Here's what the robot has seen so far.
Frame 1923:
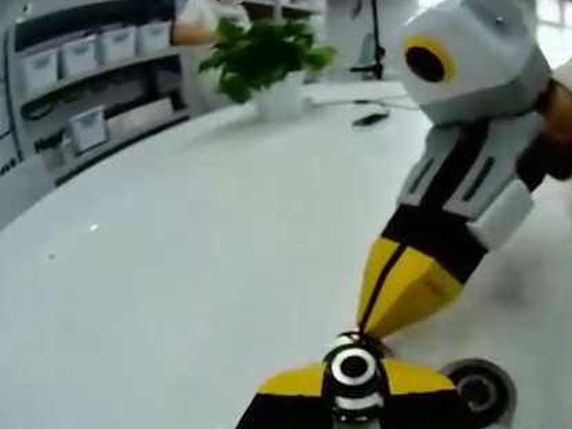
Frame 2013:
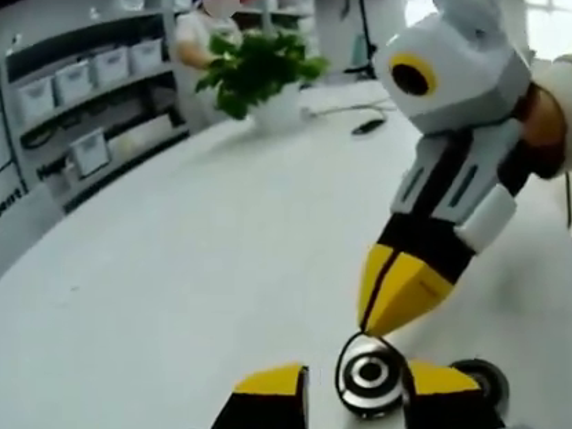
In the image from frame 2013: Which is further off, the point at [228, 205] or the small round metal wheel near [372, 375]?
point at [228, 205]
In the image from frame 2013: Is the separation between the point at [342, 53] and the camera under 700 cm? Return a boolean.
true
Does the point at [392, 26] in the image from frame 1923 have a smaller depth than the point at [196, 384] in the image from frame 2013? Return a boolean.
false
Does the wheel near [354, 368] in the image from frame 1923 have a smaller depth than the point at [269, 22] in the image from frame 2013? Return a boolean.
true
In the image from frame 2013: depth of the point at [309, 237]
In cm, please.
30.1
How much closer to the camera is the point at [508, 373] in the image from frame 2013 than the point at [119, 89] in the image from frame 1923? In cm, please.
200.8
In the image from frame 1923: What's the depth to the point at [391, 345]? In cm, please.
14.2
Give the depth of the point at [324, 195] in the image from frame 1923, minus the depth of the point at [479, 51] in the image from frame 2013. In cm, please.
21.7
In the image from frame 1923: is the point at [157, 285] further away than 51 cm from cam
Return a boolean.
false
